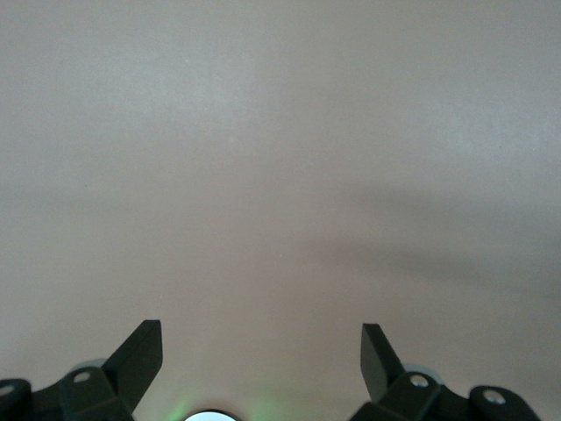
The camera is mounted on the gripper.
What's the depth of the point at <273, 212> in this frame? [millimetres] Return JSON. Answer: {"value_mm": 574}
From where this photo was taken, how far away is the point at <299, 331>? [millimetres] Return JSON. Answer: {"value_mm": 616}
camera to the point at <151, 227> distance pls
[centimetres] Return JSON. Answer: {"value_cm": 58.7}
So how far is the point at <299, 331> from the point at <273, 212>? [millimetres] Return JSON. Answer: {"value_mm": 224}
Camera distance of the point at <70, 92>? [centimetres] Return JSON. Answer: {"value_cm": 54.7}
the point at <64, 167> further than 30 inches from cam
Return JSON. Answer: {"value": false}
